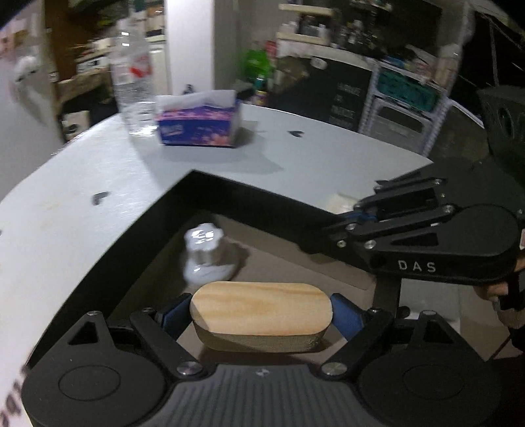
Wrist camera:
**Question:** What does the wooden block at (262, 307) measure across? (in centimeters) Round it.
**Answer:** I'd estimate 4 centimeters.

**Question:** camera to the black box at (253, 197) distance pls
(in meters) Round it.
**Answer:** 0.18 meters, roughly.

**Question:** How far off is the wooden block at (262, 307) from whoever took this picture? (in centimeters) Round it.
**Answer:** 13 centimeters.

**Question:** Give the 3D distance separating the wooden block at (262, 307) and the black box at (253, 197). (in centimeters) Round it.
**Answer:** Around 9 centimeters.

